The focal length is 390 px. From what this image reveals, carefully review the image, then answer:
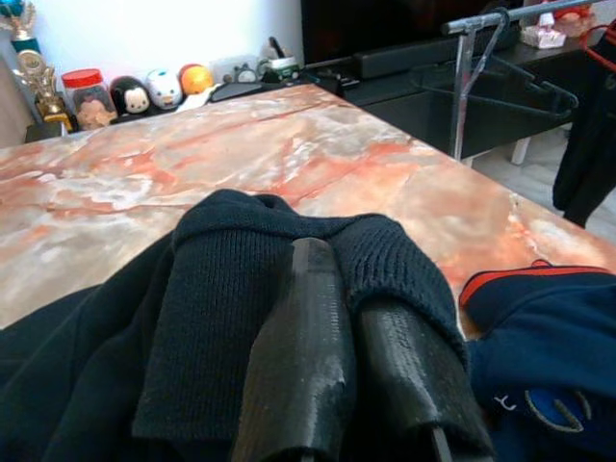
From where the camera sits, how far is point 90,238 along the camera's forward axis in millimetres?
410

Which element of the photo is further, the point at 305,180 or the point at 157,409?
the point at 305,180

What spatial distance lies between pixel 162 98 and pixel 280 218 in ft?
3.889

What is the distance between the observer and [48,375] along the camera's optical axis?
0.151 m

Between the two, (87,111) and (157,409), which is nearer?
(157,409)

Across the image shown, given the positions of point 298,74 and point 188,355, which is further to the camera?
point 298,74

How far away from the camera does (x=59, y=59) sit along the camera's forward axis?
3.559 feet

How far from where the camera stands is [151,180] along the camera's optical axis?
504mm

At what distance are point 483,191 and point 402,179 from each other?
0.289 ft

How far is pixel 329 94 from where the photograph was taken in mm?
737

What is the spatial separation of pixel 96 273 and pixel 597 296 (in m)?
0.389

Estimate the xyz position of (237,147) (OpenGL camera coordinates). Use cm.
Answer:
(-10.6, 12.0, -56.9)

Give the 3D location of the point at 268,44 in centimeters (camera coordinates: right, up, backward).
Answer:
(-14.3, 62.2, -130.8)

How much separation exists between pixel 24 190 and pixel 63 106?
0.682 meters

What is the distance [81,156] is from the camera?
1.934 feet

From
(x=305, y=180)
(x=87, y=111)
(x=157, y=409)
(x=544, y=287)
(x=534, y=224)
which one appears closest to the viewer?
(x=157, y=409)

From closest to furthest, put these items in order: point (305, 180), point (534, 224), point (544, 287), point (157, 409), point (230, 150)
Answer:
point (157, 409) → point (544, 287) → point (534, 224) → point (305, 180) → point (230, 150)

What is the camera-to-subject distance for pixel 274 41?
1284mm

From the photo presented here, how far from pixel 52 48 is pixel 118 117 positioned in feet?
0.938

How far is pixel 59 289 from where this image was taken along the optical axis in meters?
0.349

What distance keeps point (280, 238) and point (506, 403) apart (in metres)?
0.176

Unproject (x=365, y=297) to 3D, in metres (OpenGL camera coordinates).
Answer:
(0.010, -0.012, -0.071)

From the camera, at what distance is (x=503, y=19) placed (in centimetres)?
75.1
